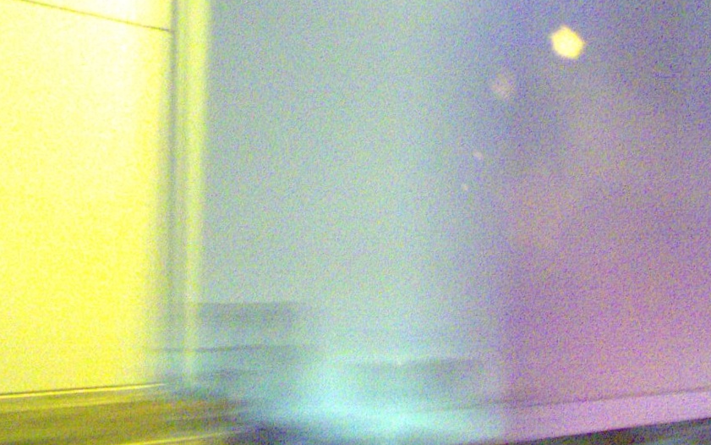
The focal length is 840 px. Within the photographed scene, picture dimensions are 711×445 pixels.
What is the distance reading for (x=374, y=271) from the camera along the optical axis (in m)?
3.54

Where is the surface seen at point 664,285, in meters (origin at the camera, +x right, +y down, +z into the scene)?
(1.51, 0.29, 4.00)

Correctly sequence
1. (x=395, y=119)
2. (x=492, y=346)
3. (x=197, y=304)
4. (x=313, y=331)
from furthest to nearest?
(x=197, y=304) > (x=313, y=331) > (x=395, y=119) > (x=492, y=346)

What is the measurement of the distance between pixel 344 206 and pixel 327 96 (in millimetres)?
514

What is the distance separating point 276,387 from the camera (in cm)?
399

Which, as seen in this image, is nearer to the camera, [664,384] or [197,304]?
[664,384]

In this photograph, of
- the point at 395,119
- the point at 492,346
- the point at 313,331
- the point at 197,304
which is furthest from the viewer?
the point at 197,304

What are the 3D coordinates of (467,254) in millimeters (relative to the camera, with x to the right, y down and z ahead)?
(427, 115, 3162)

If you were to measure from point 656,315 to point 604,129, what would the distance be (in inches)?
35.6

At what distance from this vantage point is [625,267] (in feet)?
12.6

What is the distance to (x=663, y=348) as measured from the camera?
13.0 ft

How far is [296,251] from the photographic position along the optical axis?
13.2ft

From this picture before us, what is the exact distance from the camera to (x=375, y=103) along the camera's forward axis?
11.9ft

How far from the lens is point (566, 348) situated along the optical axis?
137 inches

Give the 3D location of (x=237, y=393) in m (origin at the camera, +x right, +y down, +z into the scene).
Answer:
(-0.55, 0.77, 3.91)

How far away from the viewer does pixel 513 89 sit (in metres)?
3.39

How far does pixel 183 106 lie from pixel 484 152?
92.1 inches

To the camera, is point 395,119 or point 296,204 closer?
point 395,119

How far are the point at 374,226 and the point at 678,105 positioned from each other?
1.76 meters

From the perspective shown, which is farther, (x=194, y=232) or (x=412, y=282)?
(x=194, y=232)

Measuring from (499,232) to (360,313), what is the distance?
2.33ft

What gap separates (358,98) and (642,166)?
1.40 m

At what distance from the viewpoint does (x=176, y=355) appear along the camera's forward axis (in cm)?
492
